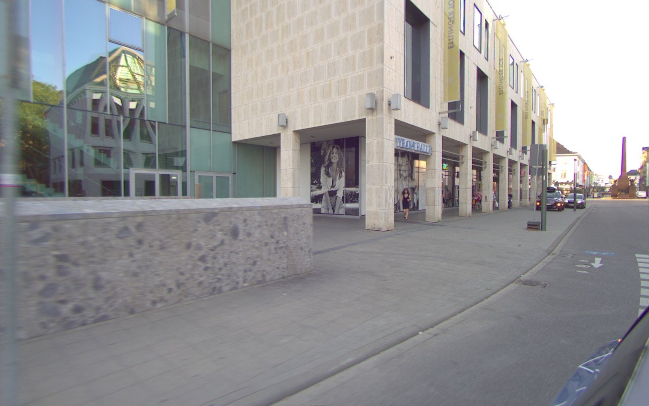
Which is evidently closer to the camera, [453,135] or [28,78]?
[28,78]

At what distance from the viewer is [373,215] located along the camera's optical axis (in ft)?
42.5

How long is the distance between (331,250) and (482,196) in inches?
874

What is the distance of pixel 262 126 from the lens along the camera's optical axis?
1717cm

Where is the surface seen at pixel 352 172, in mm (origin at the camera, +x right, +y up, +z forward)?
(1703, 1367, 17633)

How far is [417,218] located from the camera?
17097 mm

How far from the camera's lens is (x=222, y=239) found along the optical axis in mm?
5056

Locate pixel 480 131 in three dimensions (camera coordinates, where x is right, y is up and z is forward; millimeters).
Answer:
(10354, 4179, 21657)

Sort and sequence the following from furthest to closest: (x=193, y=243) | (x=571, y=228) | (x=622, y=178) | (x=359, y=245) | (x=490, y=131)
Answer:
(x=622, y=178) → (x=490, y=131) → (x=571, y=228) → (x=359, y=245) → (x=193, y=243)

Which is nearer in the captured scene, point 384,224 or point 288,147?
point 384,224

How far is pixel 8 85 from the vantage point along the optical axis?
220 cm

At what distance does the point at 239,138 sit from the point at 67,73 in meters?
16.5

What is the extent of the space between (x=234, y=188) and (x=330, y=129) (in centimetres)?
682

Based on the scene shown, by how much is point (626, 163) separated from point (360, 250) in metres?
80.3

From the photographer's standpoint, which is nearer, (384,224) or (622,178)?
(384,224)

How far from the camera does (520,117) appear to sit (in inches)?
1216

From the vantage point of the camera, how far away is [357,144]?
17339 millimetres

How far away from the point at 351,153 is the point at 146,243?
558 inches

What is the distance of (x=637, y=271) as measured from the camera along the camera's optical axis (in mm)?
6671

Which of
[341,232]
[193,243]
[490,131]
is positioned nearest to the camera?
[193,243]

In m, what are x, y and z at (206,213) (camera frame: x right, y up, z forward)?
(-1.65, -0.20, 4.87)

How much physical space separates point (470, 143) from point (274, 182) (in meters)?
12.2

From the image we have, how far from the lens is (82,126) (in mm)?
37992
